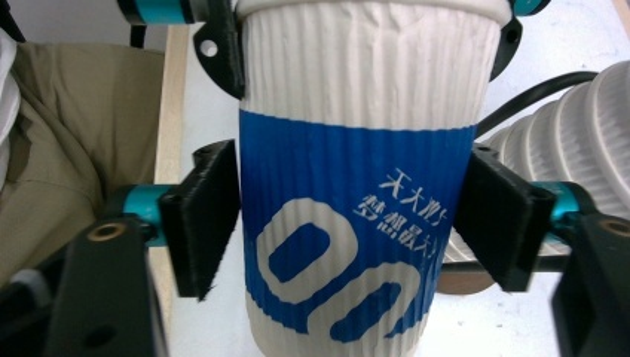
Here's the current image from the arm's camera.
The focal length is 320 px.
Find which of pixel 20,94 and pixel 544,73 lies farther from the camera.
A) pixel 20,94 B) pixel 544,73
B

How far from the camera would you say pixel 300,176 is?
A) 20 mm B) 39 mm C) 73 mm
C

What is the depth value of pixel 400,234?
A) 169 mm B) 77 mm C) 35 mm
B

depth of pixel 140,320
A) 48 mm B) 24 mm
A

